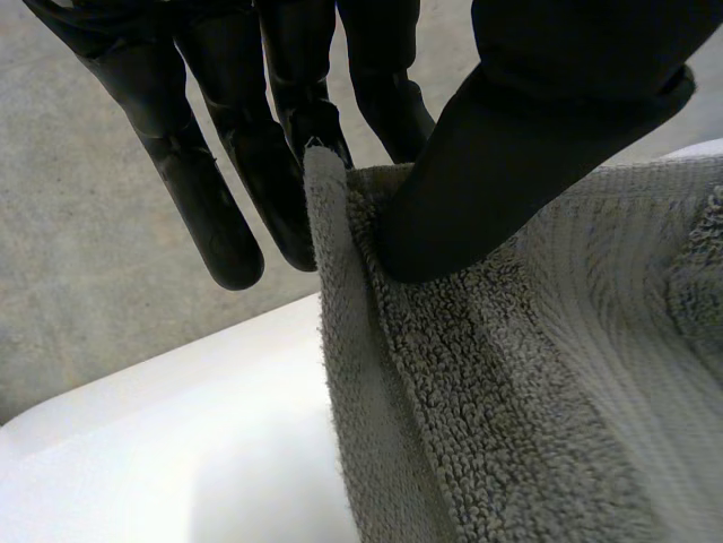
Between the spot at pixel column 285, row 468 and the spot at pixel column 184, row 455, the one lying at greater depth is the spot at pixel column 184, row 455.
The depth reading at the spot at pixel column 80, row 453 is thirty-eight centimetres.
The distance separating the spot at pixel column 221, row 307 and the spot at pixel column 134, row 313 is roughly eleven centimetres.
